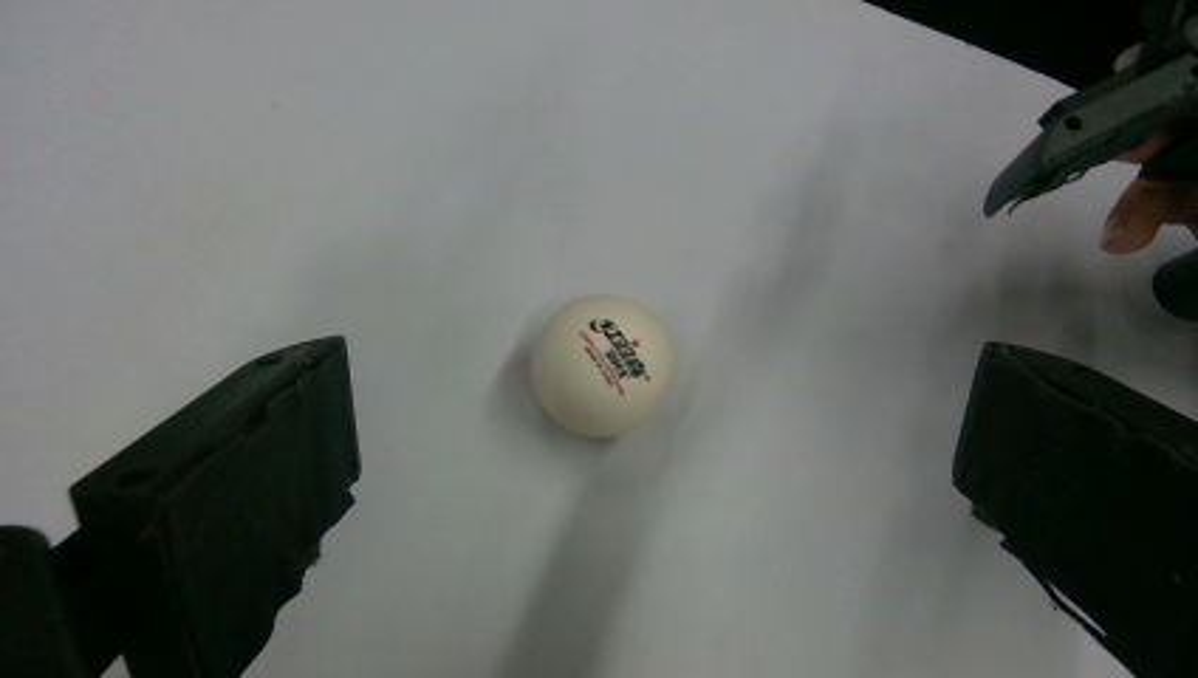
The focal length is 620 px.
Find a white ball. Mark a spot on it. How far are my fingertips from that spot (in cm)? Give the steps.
Where the fingertips would meet: at (651, 380), depth: about 11.4 cm
White ball: at (606, 348), depth: about 15.5 cm
Ahead = object depth - fingertip depth = 15.5 - 11.4 = 4.1 cm
Right of the fingertips: about -0.8 cm
Down from the fingertips: about -0.5 cm
Total distance = sqrt(ahead^2 + right^2 + down^2) = sqrt(4.1^2 + (-0.8)^2 + (-0.5)^2) = 4.2 cm
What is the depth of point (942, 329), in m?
0.222
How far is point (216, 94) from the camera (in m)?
0.220
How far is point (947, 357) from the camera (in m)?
0.217
